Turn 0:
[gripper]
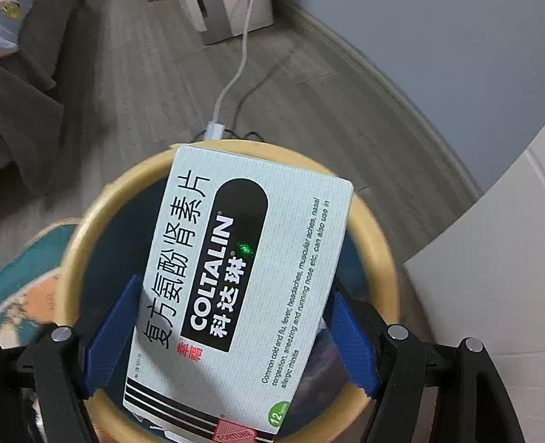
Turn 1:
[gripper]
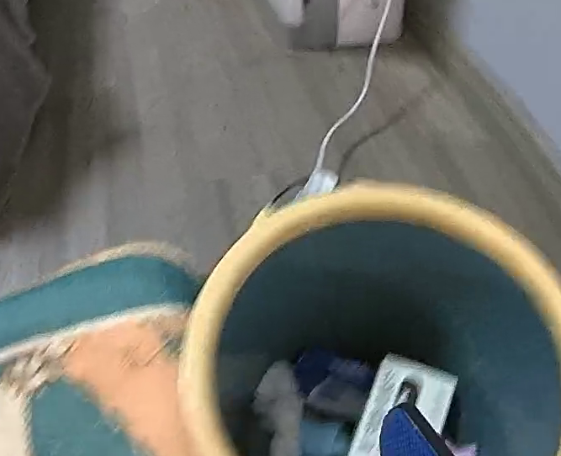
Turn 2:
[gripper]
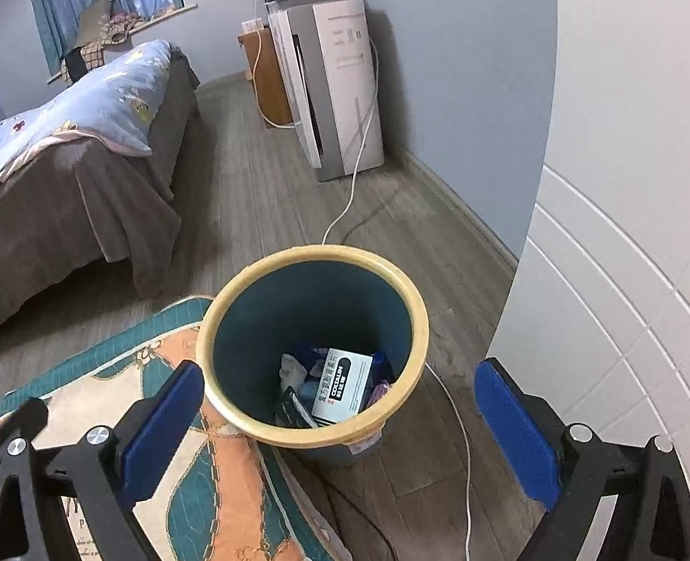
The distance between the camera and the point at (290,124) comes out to 149.6 cm.
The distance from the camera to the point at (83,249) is 69.7 cm.
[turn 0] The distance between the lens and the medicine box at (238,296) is 9.9 cm.
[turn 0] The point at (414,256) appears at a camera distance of 38.9 cm.
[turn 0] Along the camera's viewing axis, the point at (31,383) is 4.9 cm out.
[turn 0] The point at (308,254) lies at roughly 9.9 cm from the camera.
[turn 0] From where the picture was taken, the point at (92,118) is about 64.7 cm away.
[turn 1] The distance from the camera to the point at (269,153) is 77.3 cm.
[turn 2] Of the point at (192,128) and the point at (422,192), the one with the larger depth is the point at (192,128).
